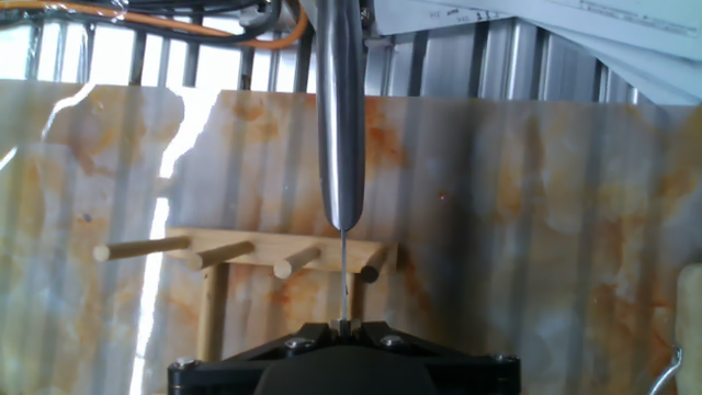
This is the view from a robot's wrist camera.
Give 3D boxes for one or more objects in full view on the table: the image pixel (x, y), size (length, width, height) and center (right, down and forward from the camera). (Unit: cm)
- beige wooden object: [283, 269]; [1.0, 0.9, 10.0]; [-2.7, 3.6, 29.2] cm
- beige wooden object: [102, 252]; [1.4, 0.8, 10.4]; [-11.6, 2.9, 30.0] cm
- beige wooden object: [196, 261]; [1.1, 1.0, 9.6]; [-7.3, 3.3, 29.9] cm

